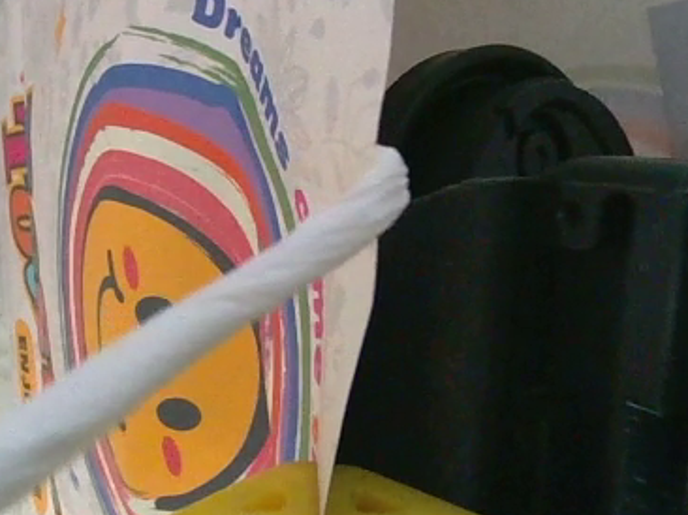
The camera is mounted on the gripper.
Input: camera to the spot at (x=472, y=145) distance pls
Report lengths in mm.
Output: 135mm
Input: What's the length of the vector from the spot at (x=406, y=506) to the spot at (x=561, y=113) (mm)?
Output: 92mm
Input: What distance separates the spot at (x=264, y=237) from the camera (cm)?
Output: 10.2cm
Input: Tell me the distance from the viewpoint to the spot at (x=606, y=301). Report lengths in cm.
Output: 8.3cm
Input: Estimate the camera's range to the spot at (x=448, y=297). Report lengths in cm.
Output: 9.1cm
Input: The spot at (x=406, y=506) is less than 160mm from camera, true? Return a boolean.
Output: true
